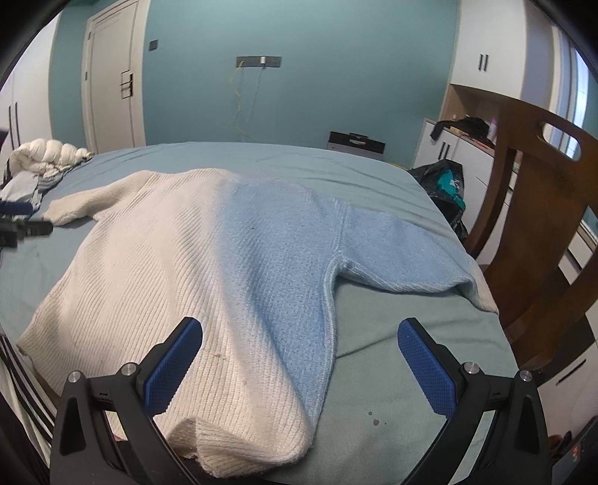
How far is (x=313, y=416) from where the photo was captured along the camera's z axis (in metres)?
0.206

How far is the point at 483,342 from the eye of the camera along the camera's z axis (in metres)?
0.291

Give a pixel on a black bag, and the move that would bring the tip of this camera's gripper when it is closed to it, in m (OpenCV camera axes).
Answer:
(445, 183), offset (0.787, -0.421, 0.900)

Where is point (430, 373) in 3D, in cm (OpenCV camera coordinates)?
(5.2, 4.8, 7.2)

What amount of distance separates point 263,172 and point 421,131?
1553 mm

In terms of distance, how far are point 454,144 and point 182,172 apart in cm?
148.7

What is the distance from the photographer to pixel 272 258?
1.238 feet

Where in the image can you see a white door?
(112, 75)

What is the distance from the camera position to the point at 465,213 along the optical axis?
1021mm

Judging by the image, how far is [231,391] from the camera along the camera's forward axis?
21.2 cm

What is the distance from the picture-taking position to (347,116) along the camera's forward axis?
1.471 metres

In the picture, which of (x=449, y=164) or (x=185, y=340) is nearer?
(x=185, y=340)

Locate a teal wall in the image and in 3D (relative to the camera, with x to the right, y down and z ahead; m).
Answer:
(336, 75), at (0.262, -1.272, 1.258)

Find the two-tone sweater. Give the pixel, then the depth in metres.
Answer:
(209, 269), 0.332 metres

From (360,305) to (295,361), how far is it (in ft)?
0.452

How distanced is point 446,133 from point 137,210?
1.710 m

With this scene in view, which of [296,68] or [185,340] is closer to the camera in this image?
[185,340]

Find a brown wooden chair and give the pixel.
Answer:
(535, 224)

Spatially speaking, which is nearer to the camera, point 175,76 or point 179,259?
point 179,259

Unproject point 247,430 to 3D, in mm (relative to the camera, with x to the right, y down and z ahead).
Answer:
(-53, 179, 179)

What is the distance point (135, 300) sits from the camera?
274mm

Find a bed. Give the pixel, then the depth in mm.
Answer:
[392, 373], 258 mm

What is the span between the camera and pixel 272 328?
28.6 cm
